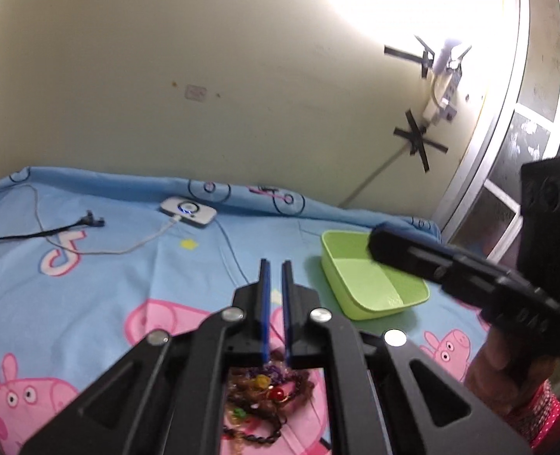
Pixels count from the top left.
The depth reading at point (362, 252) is 0.45m.
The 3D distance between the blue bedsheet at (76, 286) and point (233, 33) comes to 0.43m.
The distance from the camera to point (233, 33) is 0.28m.
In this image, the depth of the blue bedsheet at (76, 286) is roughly 0.22m.
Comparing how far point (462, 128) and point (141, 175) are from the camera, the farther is point (462, 128).
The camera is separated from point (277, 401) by 0.20m.
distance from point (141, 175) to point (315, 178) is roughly 0.35m
